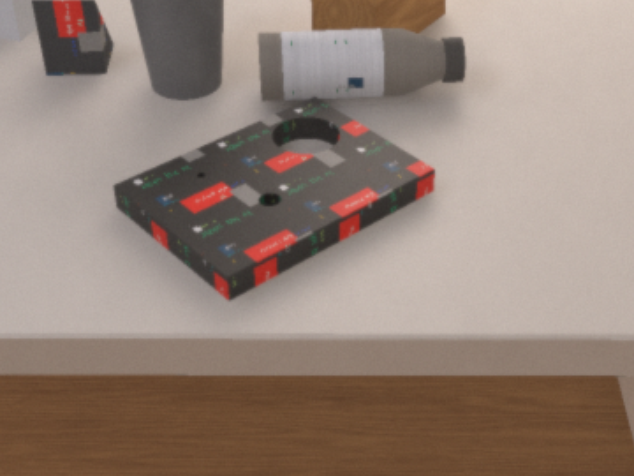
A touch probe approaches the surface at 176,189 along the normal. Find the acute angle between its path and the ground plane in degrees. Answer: approx. 90°
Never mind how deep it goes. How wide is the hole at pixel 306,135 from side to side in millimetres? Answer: approx. 42 mm
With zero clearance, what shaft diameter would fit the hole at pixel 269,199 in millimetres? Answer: approx. 13 mm
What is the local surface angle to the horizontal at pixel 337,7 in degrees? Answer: approx. 90°
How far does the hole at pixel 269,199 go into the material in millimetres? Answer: approx. 7 mm
